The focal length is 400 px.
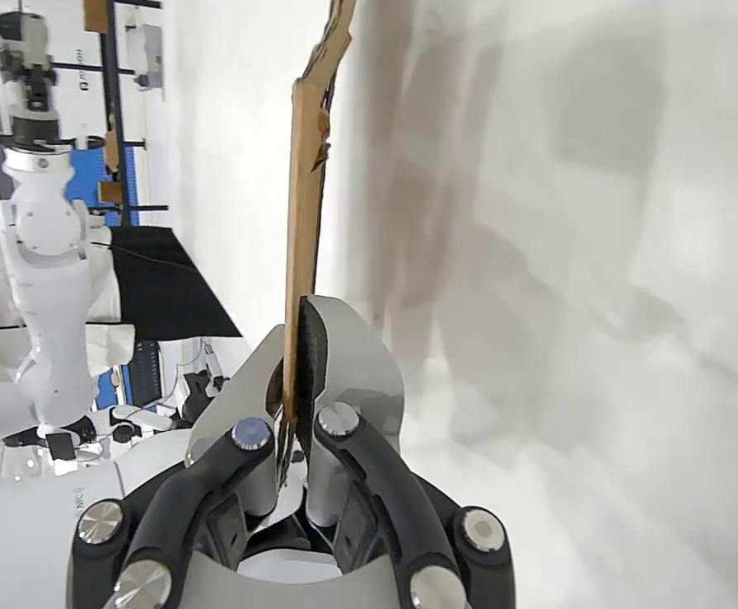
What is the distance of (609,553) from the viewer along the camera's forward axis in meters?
0.147

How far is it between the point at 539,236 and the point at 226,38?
1.230 feet

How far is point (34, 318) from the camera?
0.503 meters

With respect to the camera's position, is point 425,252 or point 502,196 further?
point 425,252

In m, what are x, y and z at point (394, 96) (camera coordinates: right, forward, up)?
(0.011, 0.206, 0.106)

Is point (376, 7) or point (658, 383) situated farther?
point (376, 7)

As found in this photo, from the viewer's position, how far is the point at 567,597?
162 mm

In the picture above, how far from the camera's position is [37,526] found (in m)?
0.316

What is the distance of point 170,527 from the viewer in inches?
2.41

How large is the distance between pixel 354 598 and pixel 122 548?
41 millimetres

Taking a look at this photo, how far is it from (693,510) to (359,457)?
115 mm

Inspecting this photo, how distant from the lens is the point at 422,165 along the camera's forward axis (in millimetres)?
197

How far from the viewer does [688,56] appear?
0.369 ft

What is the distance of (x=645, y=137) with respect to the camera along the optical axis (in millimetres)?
124

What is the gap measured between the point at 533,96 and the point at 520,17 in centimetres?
2.9

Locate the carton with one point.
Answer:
(304, 185)

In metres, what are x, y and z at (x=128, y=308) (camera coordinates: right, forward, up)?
(-0.534, 0.797, -0.008)
